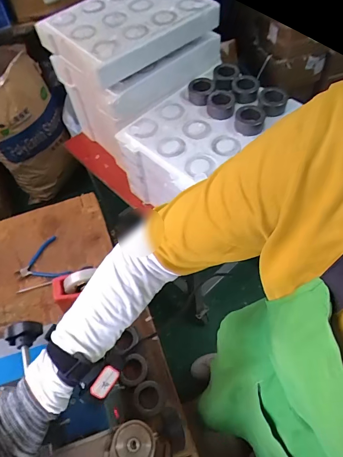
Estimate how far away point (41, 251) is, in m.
0.958
